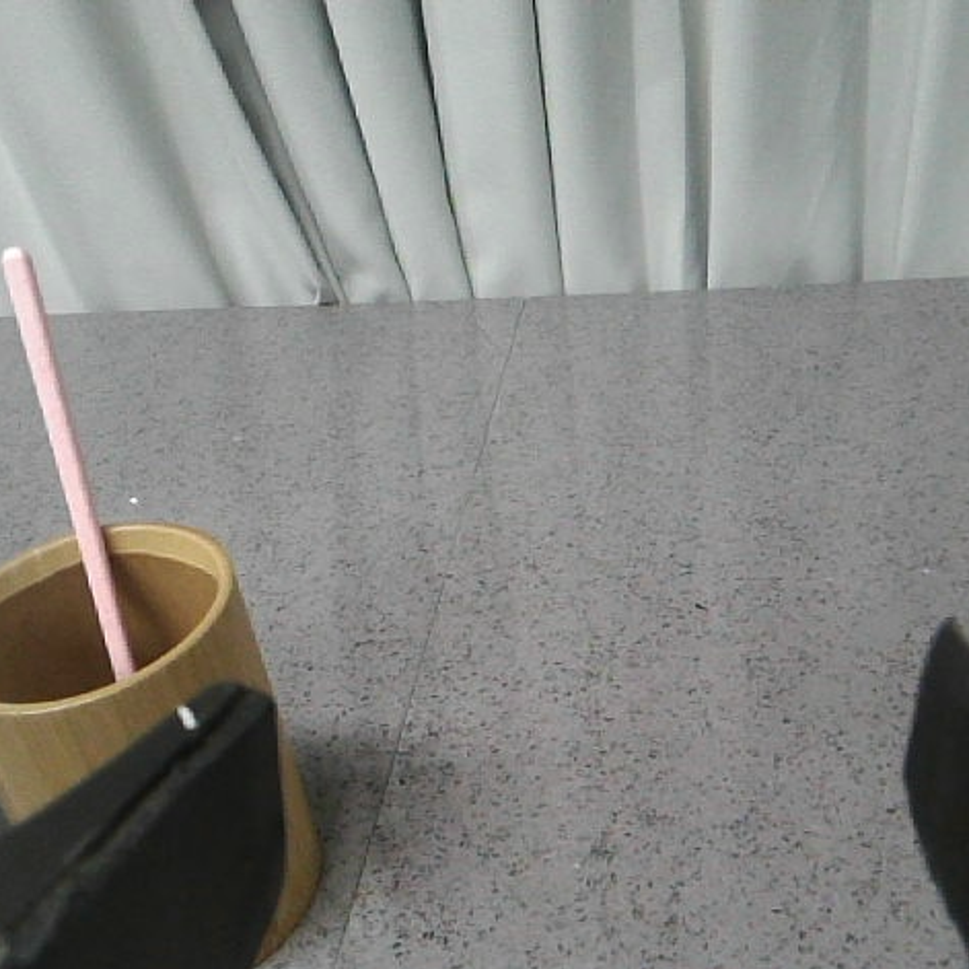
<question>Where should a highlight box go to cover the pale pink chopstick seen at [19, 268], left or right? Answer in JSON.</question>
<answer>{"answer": "left"}</answer>
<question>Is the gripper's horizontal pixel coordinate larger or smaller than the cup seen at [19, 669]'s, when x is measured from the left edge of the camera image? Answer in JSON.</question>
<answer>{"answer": "larger"}</answer>
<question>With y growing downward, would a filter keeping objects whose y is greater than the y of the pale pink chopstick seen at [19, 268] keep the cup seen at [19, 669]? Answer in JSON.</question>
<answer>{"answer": "yes"}</answer>
